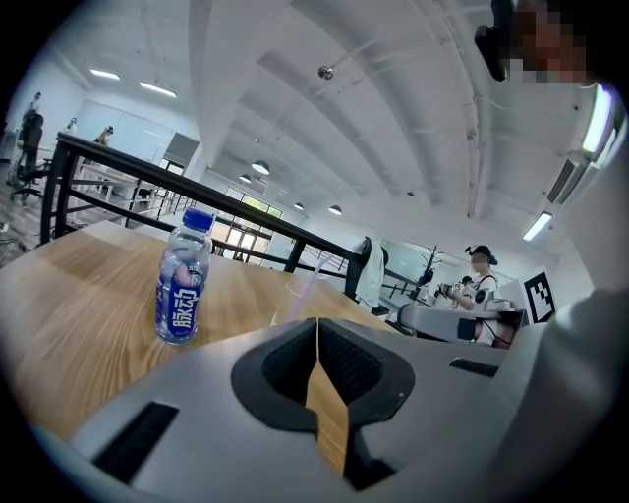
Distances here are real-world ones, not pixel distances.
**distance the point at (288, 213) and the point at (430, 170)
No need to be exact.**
613 centimetres

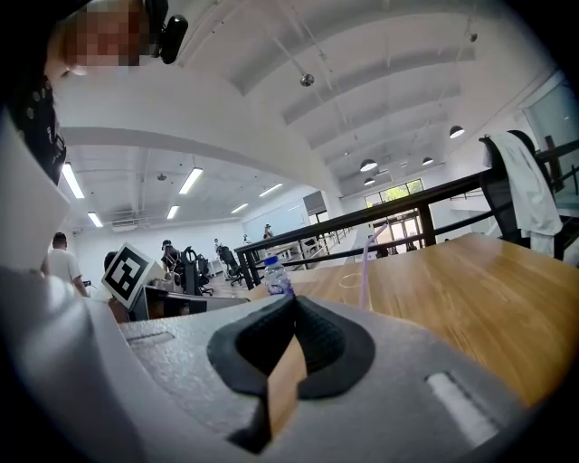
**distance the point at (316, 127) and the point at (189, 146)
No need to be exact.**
362 centimetres

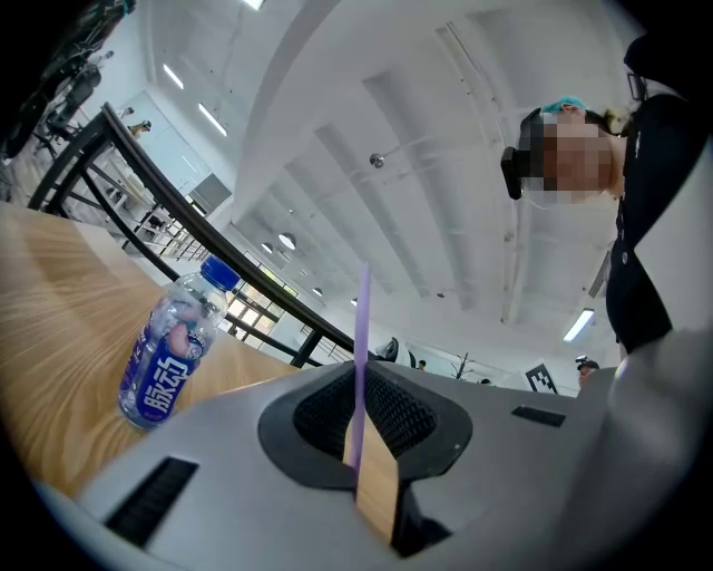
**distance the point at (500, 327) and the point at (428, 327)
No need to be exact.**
224 centimetres

